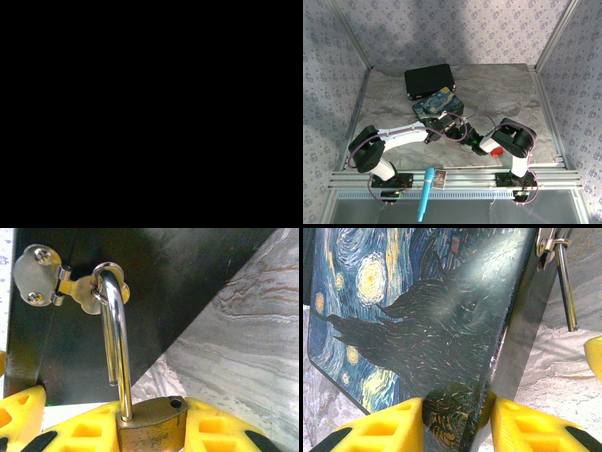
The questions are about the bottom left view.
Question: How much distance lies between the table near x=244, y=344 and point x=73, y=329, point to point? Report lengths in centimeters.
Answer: 7.5 cm

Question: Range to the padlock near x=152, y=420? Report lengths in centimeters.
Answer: 7.0 cm

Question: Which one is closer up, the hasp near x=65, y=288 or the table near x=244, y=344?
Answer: the hasp

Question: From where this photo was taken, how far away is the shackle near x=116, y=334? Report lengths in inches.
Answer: 2.4 in

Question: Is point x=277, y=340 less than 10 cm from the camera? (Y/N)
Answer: Y

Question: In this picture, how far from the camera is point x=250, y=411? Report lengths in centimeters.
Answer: 7.7 cm

